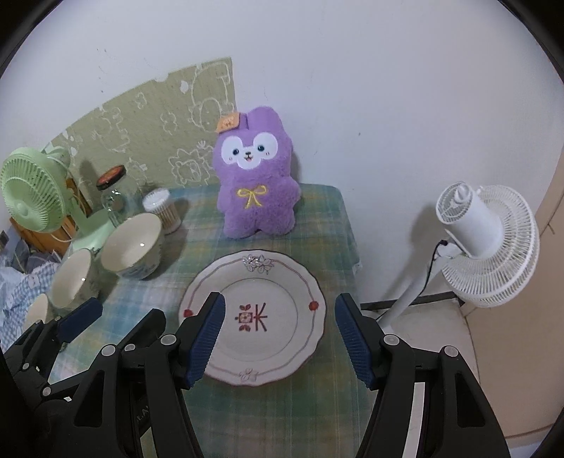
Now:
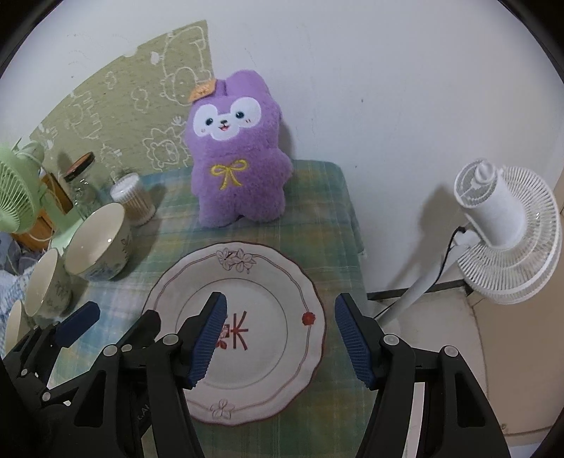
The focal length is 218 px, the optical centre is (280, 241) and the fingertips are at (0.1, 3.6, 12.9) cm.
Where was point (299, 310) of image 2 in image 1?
[307, 300]
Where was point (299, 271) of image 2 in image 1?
[307, 271]
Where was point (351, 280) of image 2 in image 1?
[346, 281]
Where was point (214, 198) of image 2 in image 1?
[239, 215]
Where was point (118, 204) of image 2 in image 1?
[153, 214]
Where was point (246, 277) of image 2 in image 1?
[265, 277]
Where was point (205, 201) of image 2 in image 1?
[231, 217]
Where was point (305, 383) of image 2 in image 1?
[312, 351]
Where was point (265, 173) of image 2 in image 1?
[280, 197]
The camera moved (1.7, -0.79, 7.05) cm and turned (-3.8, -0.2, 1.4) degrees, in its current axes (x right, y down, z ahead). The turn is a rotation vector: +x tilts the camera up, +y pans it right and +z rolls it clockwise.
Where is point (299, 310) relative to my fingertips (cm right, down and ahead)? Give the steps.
Match in image 1: (307, 300)
Lens distortion: small
Without the rotation = (307, 300) rotated by (3.8, 0.2, -1.4) degrees = (309, 284)
Parallax in y = 284 - 310 = -26 px
Pixels from centre = 284 - 241 = 43 px
Depth = (focal length * move down - pixels from centre * move ahead) / parallax = (218 * (-0.79) - 43 * 7.05) / (-26) = (-172.22 - 303.15) / (-26) = -475.37 / (-26) = 18.3 cm
Right of the camera ≈ 1.7 cm
Down from the camera ≈ 6.0 cm
Offset = (right, down, depth) - fingertips = (1.7, 6.0, 18.3) - (0.1, 3.6, 12.9) = (1.6, 2.4, 5.4) cm
If I closed now, would that point be between the fingertips? no
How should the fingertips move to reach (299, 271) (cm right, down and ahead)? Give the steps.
Match in image 1: (307, 271)
Lens distortion: small
Without the rotation = (307, 271) rotated by (3.8, 0.2, -1.4) degrees = (308, 256)
Parallax in y = 256 - 271 = -15 px
Pixels from centre = 256 - 241 = 15 px
Depth = (focal length * move down - pixels from centre * move ahead) / parallax = (218 * (-0.79) - 15 * 7.05) / (-15) = (-172.22 - 105.75) / (-15) = -277.97 / (-15) = 18.5 cm
Right of the camera = (x - centre x) * depth / focal length = (299 - 280) * 18.5 / 218 = 1.6 cm
Down from the camera = (y - centre y) * depth / focal length = (271 - 241) * 18.5 / 218 = 2.5 cm
Offset = (right, down, depth) - fingertips = (1.6, 2.5, 18.5) - (0.1, 3.6, 12.9) = (1.5, -1.1, 5.6) cm
If I closed now, would that point be between the fingertips? no
